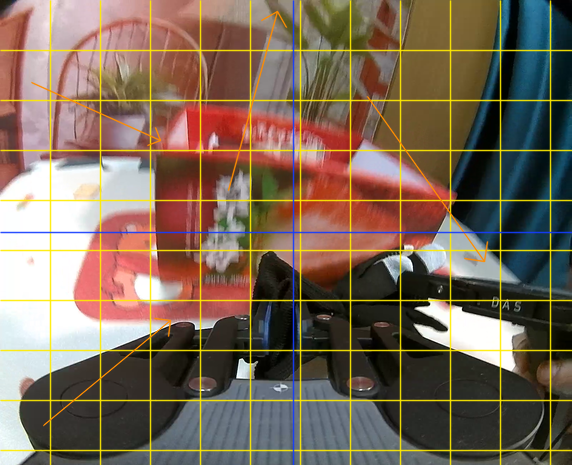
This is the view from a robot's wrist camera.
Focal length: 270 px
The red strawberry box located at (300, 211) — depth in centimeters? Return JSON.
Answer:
{"value_cm": 22.0}
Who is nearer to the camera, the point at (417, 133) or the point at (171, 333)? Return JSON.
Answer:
{"value": "point at (171, 333)"}
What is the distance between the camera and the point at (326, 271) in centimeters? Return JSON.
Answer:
{"value_cm": 27.1}
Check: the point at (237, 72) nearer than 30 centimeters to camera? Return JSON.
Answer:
{"value": false}
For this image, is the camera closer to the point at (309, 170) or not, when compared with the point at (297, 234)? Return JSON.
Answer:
{"value": true}
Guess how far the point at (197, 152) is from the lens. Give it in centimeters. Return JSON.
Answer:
{"value_cm": 17.1}
